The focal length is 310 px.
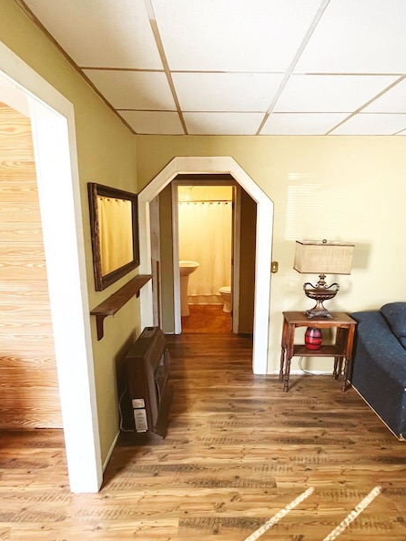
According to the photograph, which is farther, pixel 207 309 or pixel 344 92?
pixel 207 309

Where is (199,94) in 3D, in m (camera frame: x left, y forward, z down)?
(0.01, 1.94, -1.07)

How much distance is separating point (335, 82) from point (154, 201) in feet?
8.89

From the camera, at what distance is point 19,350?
7.34 ft

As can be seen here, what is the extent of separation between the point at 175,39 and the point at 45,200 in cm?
92

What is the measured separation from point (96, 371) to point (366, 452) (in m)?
1.89

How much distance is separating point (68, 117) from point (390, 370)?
261cm

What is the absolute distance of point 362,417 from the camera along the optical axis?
2.40 m

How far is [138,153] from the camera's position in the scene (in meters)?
2.93

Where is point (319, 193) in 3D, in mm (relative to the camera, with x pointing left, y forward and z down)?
(-1109, 2897, -715)

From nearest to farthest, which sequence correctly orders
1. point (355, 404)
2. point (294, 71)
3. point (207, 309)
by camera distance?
point (294, 71)
point (355, 404)
point (207, 309)

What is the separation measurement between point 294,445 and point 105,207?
2.09 m

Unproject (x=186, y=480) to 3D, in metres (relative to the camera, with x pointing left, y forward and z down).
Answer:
(0.10, 1.82, 1.30)

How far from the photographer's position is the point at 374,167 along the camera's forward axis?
2.84m

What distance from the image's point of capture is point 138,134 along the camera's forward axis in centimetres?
289

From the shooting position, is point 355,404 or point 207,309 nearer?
point 355,404

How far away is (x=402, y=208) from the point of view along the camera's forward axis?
288 centimetres

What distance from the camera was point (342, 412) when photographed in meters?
2.47

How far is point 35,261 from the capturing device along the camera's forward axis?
2150 mm

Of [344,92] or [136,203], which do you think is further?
[136,203]

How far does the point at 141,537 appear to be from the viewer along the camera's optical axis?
58.1 inches

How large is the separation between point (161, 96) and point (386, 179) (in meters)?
2.17

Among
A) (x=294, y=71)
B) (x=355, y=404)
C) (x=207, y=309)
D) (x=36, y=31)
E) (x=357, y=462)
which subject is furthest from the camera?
(x=207, y=309)
